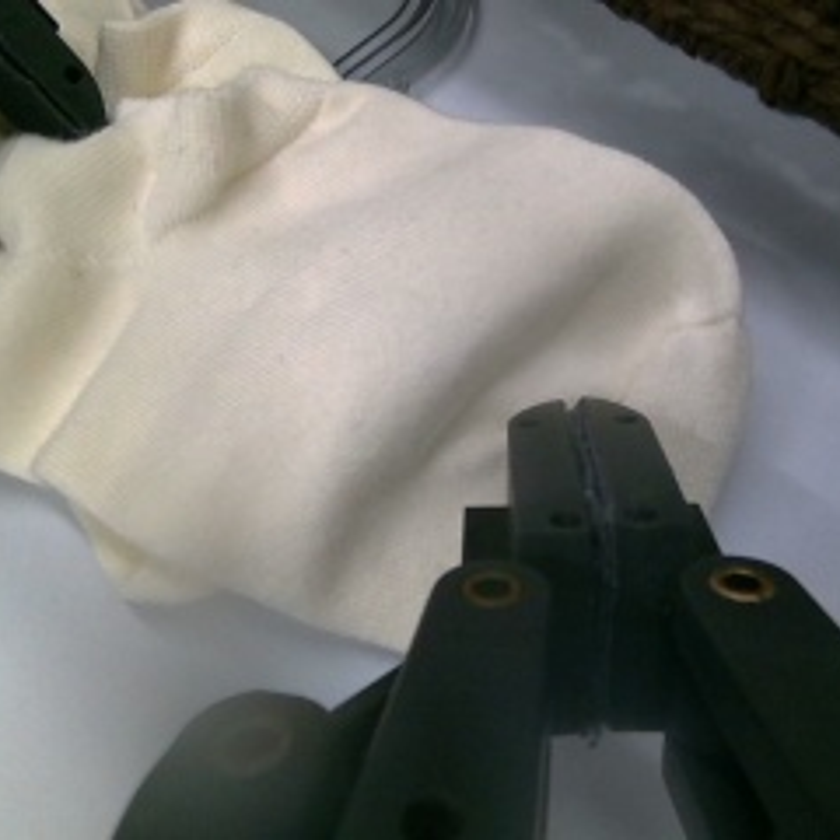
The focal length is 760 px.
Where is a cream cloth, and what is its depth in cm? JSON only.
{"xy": [309, 271], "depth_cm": 9.7}
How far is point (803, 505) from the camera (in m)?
0.11
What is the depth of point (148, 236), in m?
0.10
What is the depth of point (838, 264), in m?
0.13
